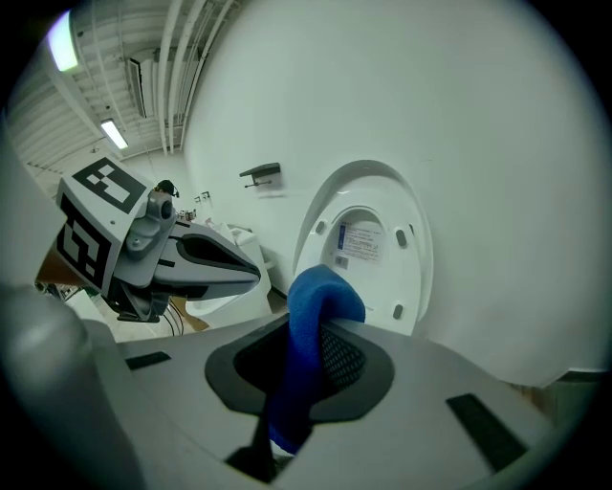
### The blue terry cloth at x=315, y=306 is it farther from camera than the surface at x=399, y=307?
No

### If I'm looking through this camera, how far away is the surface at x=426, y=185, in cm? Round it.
32 cm

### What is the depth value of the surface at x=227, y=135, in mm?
967 mm

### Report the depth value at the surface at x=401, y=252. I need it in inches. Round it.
12 in

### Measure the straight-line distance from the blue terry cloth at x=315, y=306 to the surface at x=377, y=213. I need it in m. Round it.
0.34 m

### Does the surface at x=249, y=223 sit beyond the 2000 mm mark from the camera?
No

